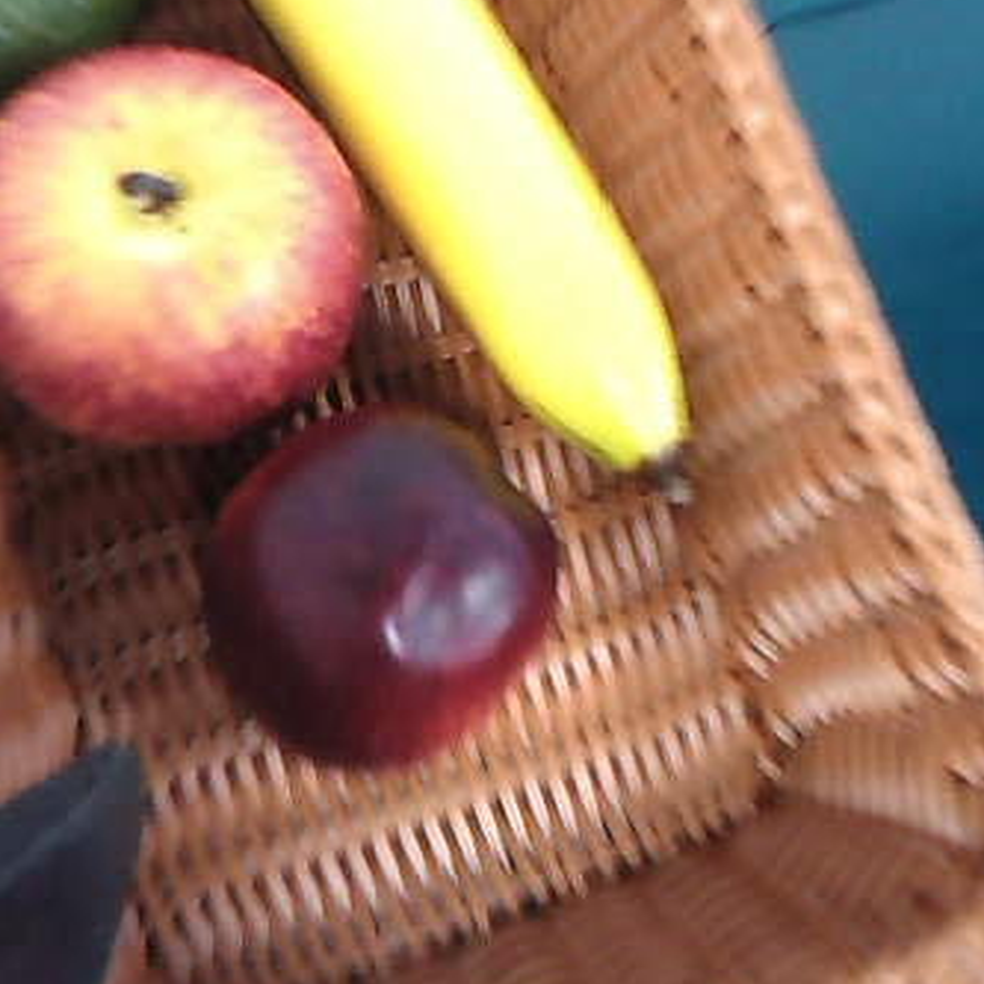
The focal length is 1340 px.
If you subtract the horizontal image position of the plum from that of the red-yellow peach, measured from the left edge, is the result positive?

No

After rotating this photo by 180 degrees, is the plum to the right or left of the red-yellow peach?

Left

